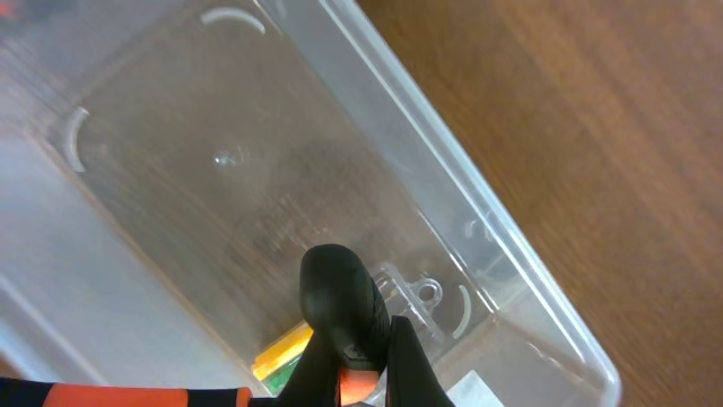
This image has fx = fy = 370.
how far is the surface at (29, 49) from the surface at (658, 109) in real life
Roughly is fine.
44 cm.
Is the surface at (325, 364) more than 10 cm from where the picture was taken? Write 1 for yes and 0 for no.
0
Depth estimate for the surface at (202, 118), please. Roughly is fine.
24 cm.
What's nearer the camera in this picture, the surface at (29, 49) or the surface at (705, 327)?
The surface at (29, 49).
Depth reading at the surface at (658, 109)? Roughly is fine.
28 cm.
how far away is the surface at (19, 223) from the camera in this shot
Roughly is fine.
23 cm.
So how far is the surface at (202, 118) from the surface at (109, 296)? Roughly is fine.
13 cm.
